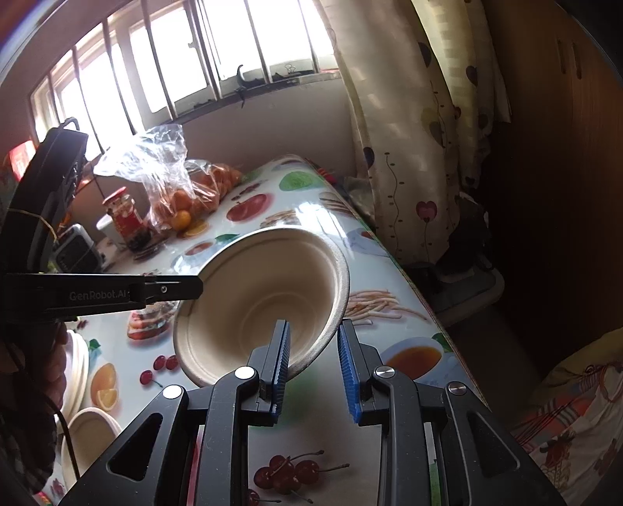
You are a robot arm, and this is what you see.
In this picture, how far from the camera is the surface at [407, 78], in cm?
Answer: 29 cm
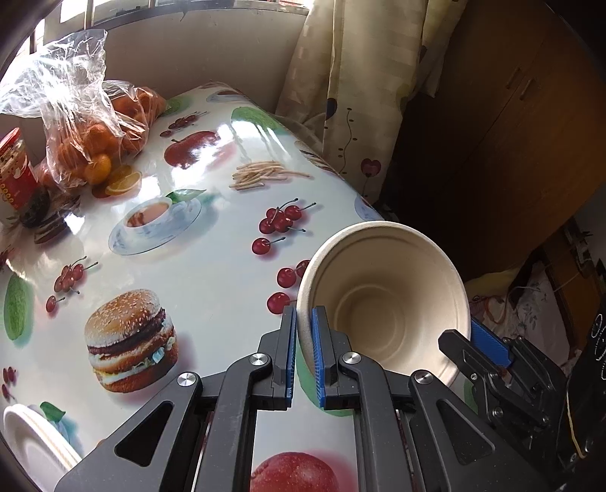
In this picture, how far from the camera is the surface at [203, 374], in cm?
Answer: 15 cm
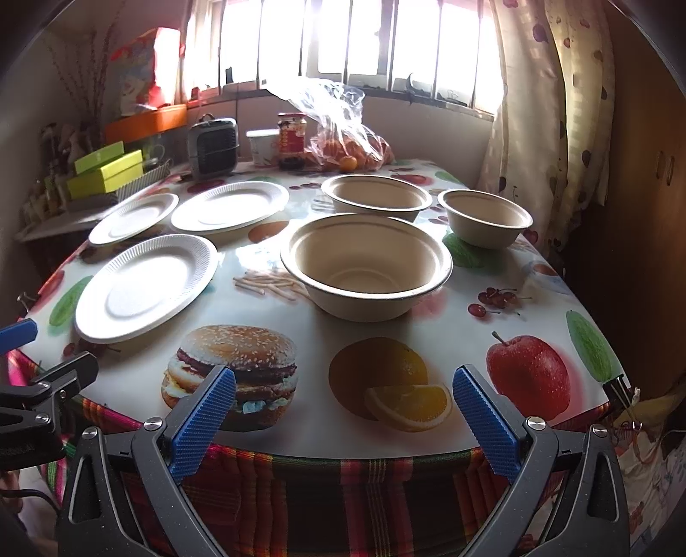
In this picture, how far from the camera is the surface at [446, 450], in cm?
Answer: 12 cm
